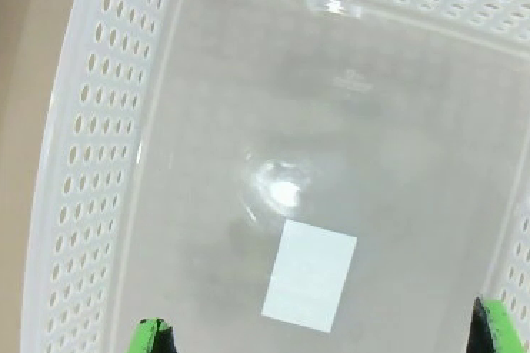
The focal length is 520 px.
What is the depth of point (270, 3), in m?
0.24
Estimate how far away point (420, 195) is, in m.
0.25
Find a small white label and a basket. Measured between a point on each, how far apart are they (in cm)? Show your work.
Small white label: at (315, 255), depth ≈ 25.3 cm
Basket: at (336, 120), depth ≈ 24.4 cm
Offset in the image plane ≈ 6.5 cm
Depth offset = 25.3 − 24.4 = 0.9 cm
Total distance = √(offset in the image plane² + depth offset²) = √(6.5² + 0.9²) = 6.6 cm
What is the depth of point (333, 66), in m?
0.24
